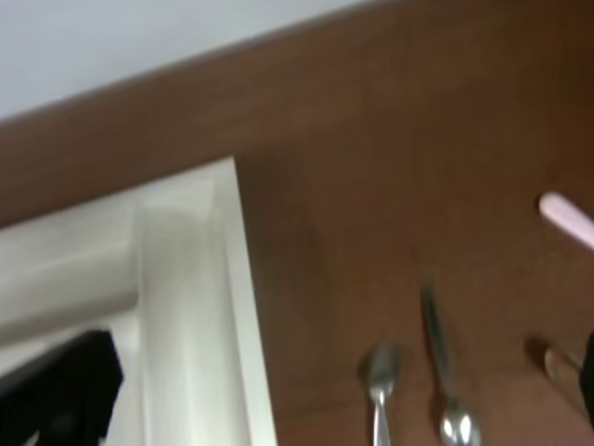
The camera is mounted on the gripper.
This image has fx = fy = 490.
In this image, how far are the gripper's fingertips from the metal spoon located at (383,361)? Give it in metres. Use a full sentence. The separation between the fingertips and the metal spoon located at (383,361) measures 0.31 metres.
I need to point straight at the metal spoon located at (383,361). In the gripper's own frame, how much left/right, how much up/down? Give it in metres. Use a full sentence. Aligning the claw with the metal spoon located at (383,361) in the tool frame takes 0.03 metres to the right and 0.22 metres down.
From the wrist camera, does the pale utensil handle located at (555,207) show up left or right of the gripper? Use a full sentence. Horizontally, the pale utensil handle located at (555,207) is offset from the gripper to the right.
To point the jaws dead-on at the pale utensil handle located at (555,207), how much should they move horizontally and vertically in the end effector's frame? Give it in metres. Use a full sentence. In the end effector's frame, pointing the fingers straight at the pale utensil handle located at (555,207) calls for a shift of 0.18 metres to the right and 0.13 metres down.
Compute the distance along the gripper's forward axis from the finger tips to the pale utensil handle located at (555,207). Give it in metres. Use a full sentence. Along the gripper's pointing direction, the pale utensil handle located at (555,207) lies ahead of the fingertips by 0.29 metres.
